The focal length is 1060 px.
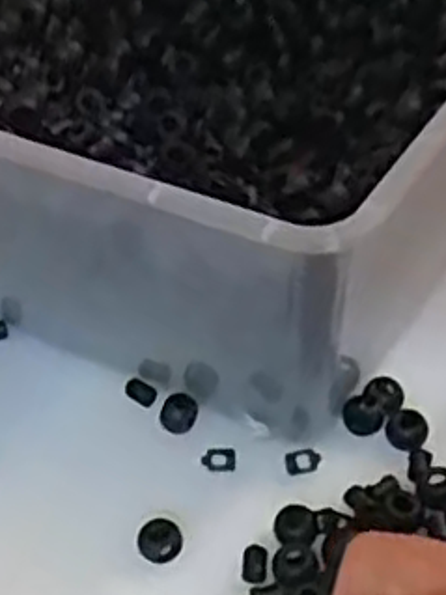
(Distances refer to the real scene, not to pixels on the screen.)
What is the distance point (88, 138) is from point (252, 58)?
0.134m

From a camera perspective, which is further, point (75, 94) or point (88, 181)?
point (75, 94)

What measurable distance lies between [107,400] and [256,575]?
0.390 feet

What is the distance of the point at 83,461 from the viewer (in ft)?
1.514

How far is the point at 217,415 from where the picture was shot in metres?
0.462

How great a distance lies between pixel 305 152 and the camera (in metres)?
0.495

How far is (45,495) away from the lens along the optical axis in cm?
45.1

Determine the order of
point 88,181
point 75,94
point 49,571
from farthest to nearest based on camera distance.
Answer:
point 75,94
point 49,571
point 88,181

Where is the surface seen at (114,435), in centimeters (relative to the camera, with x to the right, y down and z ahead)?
(-4.8, 6.2, 47.0)

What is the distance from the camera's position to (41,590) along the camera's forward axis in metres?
0.423

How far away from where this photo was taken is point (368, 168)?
1.384 feet

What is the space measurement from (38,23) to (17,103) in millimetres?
74

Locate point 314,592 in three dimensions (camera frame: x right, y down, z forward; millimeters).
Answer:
(34, 111, 392)

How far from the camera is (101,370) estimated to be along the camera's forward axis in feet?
1.622

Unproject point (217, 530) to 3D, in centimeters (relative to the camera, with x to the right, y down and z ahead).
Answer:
(-0.2, 9.5, 42.6)

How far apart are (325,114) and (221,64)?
76 mm

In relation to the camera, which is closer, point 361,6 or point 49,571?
point 49,571

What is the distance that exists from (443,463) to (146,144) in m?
0.193

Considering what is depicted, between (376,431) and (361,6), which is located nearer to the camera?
(376,431)

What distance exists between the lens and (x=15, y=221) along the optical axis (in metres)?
0.443

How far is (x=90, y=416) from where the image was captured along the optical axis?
47.7 cm

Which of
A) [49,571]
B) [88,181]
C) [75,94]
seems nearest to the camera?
[88,181]

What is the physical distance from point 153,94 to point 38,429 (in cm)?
17.1
